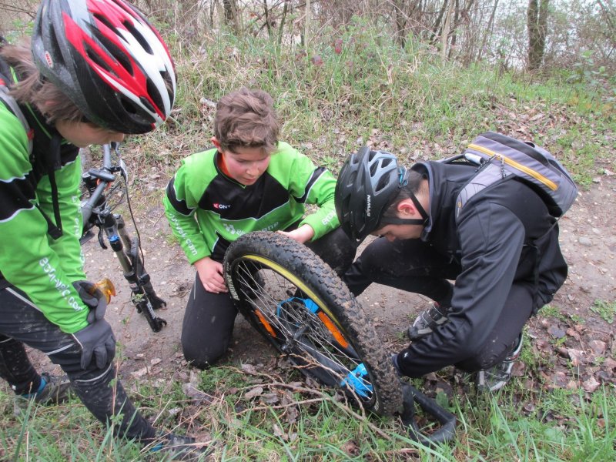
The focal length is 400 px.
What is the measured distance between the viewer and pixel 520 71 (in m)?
7.96

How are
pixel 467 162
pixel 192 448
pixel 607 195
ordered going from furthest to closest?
1. pixel 607 195
2. pixel 467 162
3. pixel 192 448

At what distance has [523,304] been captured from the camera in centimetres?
233

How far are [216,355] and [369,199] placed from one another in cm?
148

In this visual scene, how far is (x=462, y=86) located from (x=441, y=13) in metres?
3.12

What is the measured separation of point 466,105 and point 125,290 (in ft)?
15.6

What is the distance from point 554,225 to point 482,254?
655 millimetres

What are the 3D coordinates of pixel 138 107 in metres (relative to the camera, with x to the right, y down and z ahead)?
(-0.70, -0.51, 1.67)

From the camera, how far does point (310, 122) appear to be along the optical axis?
16.5ft

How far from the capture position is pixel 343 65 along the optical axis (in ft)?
18.1

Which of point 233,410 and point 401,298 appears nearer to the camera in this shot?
point 233,410

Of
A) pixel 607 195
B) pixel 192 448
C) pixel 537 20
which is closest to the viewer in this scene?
pixel 192 448

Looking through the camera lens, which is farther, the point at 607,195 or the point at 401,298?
the point at 607,195

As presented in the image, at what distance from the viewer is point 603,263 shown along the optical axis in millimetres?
3545

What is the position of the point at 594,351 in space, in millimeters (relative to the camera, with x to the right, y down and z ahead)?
(1936, 813, 2725)

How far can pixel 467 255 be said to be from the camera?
1.86m

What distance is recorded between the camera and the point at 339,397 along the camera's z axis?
218 centimetres

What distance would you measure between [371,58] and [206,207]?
160 inches

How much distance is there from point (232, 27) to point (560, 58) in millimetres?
7148

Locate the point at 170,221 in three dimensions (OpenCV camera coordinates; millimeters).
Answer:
(-911, -64, 2676)

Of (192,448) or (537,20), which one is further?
(537,20)

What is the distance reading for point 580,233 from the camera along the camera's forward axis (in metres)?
3.95
